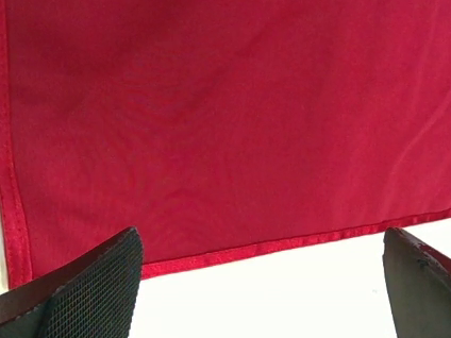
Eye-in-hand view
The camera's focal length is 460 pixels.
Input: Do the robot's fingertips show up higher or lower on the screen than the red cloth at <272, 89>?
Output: lower
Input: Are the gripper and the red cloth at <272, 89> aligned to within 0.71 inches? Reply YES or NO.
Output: NO
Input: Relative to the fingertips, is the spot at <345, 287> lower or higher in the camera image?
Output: lower
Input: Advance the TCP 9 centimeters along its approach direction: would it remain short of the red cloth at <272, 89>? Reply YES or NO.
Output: YES
